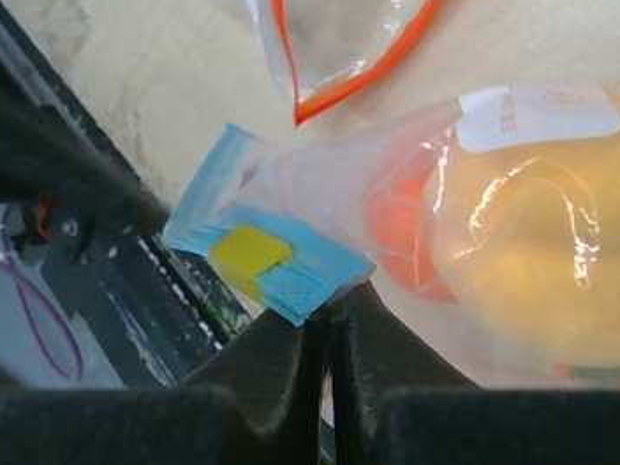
Measured from the camera, the closer of point (617, 353) and point (300, 356) is point (300, 356).
The distance between the lens and point (582, 289) is 182 millimeters.
Point (344, 342) appears at a camera distance of 96 millimeters.
Seen from the camera, point (263, 18) lies at a depth of 330 millimeters.
From the viewpoint of this photo, point (23, 115) is 89 millimeters away.
